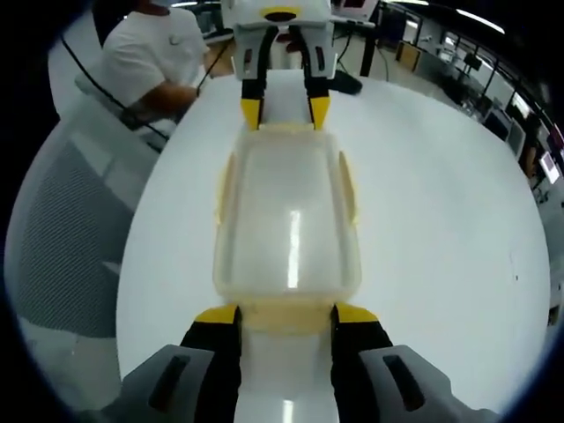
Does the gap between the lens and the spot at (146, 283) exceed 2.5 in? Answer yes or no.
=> yes
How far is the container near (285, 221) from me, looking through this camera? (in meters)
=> Approximately 0.148 m.
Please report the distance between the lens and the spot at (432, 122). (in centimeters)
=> 25.5 cm.
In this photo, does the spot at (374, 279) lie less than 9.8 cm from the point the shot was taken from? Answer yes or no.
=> no
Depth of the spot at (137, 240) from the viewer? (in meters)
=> Estimated at 0.157 m.
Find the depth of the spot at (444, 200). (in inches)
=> I'd estimate 6.8 in.
